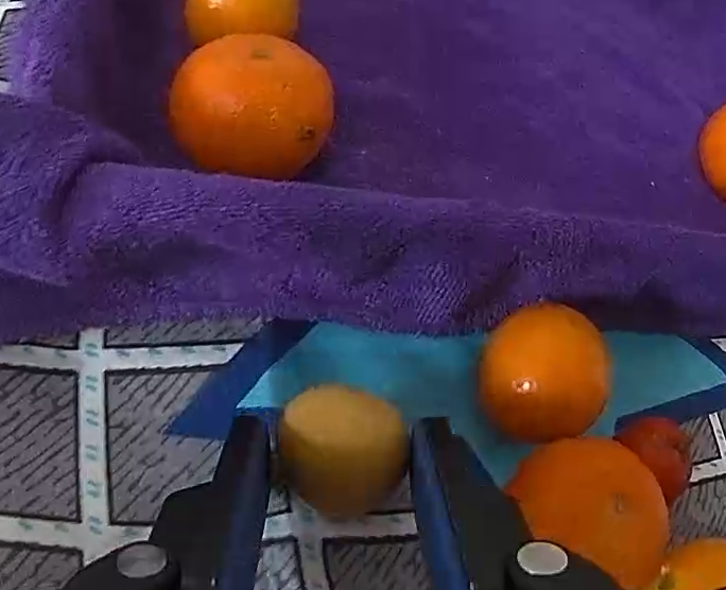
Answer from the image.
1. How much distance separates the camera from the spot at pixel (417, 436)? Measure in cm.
Somewhere near 11.5 centimetres.
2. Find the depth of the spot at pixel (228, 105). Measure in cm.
14.1 centimetres or so.
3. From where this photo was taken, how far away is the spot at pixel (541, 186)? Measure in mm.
I'd estimate 196 millimetres.
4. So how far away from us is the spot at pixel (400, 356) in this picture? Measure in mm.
The spot at pixel (400, 356) sits about 155 millimetres away.
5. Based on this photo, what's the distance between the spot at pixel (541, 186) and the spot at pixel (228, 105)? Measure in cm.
10.3 centimetres
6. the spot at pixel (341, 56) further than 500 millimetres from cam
no
